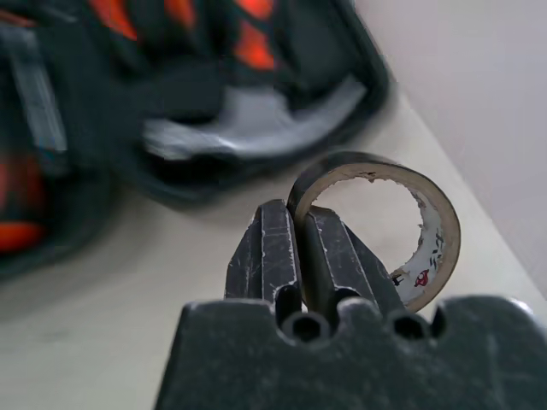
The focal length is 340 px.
Prompt: Find the difference in distance from the camera, point (259, 55) versus the tape roll at (427, 223). Answer in cm. Leave out the unit.
Response: 6.4

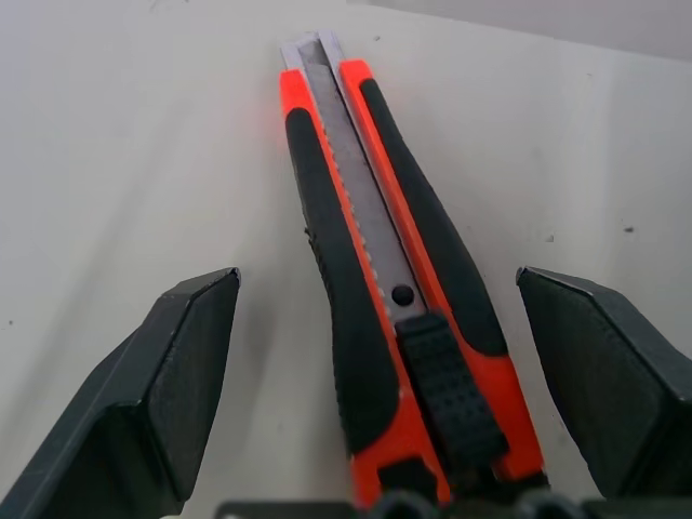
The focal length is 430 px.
Prompt: Find the difference in distance from the camera, point (261, 318) versus point (666, 492). Answer in cm. Leave out the unit.
Response: 4.5

